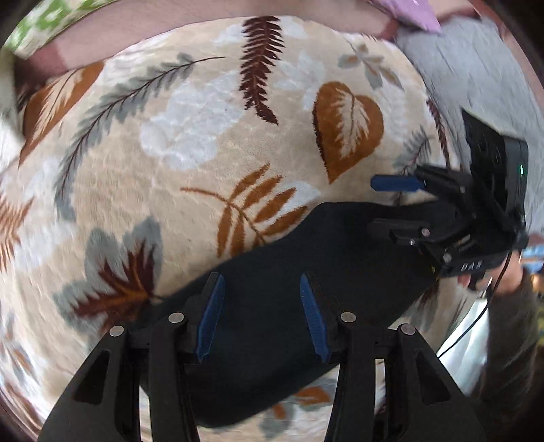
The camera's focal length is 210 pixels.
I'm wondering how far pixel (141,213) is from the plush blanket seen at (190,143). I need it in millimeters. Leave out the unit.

77

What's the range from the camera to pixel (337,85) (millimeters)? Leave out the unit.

228

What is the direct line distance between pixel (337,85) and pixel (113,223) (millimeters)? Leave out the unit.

311

